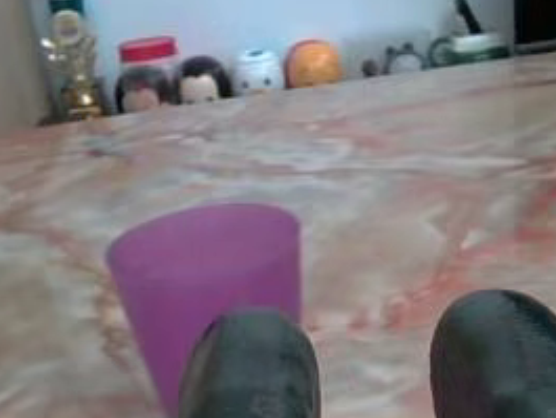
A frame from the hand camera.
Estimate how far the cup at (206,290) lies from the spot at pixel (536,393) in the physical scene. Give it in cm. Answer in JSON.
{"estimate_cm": 22.1}
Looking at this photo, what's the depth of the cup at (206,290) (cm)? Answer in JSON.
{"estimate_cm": 29.4}
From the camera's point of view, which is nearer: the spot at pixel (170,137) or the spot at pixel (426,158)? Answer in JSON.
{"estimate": "spot at pixel (426,158)"}
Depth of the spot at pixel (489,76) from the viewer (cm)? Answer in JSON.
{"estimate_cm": 91.0}
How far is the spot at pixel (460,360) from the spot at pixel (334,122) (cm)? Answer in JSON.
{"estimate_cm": 72.2}
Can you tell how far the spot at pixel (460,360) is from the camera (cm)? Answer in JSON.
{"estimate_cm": 9.7}
